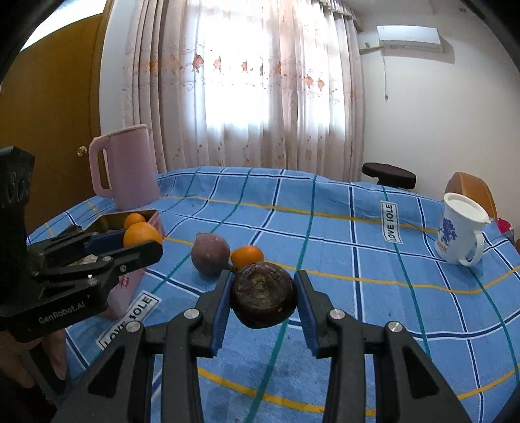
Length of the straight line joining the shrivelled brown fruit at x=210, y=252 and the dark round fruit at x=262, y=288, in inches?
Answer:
roughly 5.0in
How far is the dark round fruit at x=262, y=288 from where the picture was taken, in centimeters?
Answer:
It's about 10.6cm away.
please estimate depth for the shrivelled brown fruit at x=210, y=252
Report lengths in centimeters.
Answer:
It's 22.0cm away.
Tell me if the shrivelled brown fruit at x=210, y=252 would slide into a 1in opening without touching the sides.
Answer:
no
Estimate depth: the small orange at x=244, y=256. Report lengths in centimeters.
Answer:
Estimated at 23.4cm.
